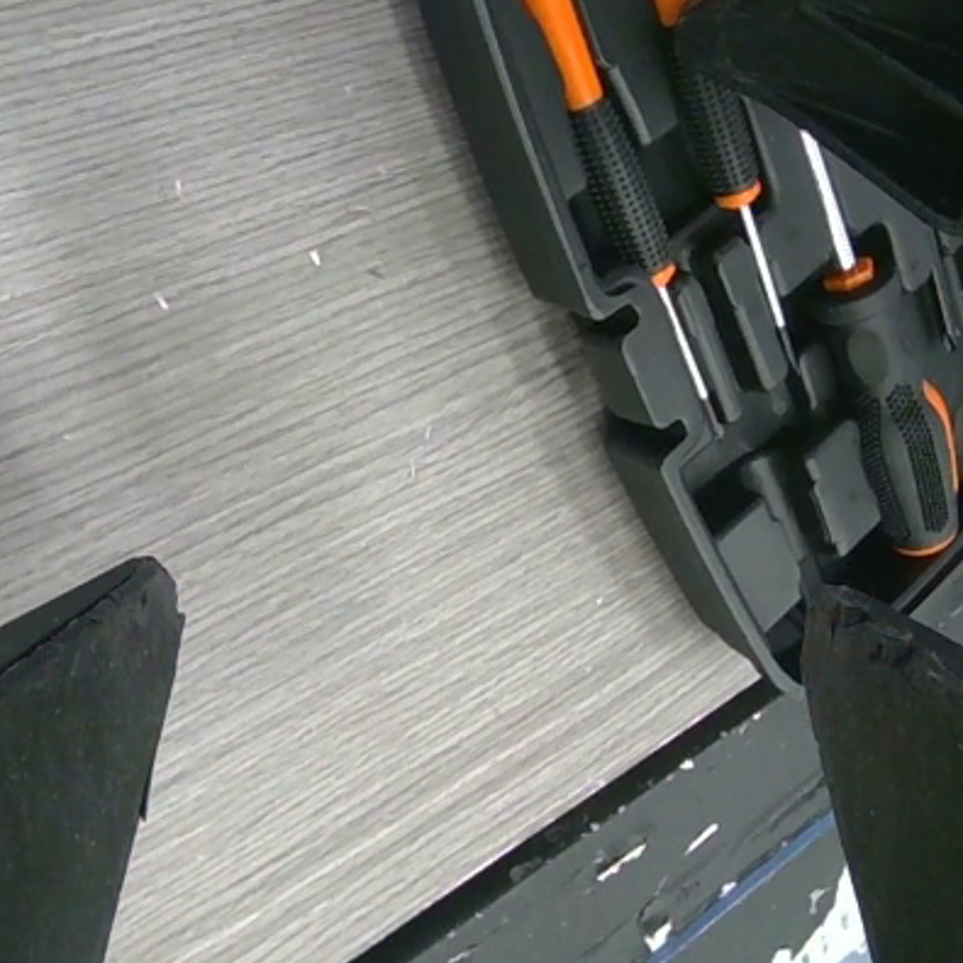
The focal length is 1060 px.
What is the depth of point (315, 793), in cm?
25.8
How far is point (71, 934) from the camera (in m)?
0.112
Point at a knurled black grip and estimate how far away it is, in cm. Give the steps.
Position in the image: (627, 210)
Edges: (588, 108), (651, 272)
Size in the image = √((651 − 588)² + (272 − 108)²) = 176 px
Real size ≈ 4.0 cm
Depth = focal length × real size / size in the image = 1060 × 4.0 / 176 = 24.1 cm
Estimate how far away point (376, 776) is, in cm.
26.7
